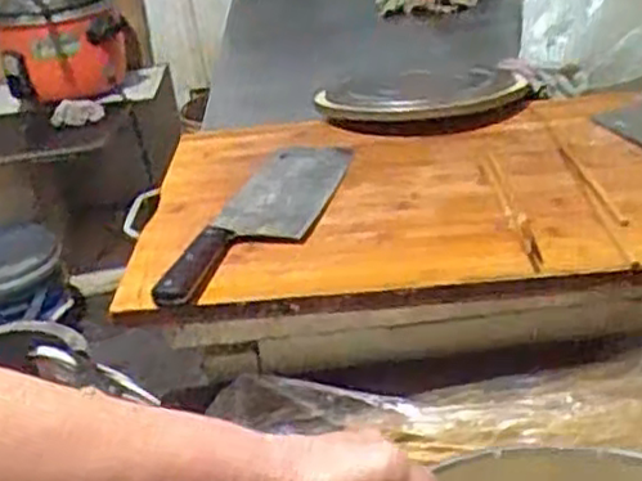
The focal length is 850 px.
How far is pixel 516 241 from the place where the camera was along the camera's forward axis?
2.420ft

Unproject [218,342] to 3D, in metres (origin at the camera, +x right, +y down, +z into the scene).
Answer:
(-0.091, 0.090, 0.754)

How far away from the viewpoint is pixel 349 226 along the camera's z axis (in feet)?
2.589

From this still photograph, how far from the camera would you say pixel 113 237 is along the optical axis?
200.2cm

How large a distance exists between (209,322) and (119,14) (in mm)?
1585

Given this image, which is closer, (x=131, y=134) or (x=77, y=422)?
(x=77, y=422)

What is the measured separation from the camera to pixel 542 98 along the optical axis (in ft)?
3.370

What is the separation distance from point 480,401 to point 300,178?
0.310 meters

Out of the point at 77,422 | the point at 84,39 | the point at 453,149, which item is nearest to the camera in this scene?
the point at 77,422

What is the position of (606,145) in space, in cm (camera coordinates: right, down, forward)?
(29.6, -9.8, 87.8)

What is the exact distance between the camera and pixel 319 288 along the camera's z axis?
71.4 cm

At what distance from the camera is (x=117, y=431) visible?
14.77 inches

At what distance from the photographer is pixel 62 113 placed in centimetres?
189.8

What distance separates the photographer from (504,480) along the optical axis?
434mm

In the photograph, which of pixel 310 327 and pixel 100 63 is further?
pixel 100 63

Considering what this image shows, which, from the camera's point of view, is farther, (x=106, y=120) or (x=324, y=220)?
(x=106, y=120)

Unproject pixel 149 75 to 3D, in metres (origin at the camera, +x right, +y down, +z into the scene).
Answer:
(-0.422, -0.408, 2.113)

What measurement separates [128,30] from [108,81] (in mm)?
225

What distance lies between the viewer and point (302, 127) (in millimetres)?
1007

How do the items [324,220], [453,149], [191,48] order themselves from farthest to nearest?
[191,48]
[453,149]
[324,220]

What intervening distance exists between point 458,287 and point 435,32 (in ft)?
2.805

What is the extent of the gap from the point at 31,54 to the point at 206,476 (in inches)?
69.41

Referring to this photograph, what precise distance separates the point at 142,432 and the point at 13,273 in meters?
1.761
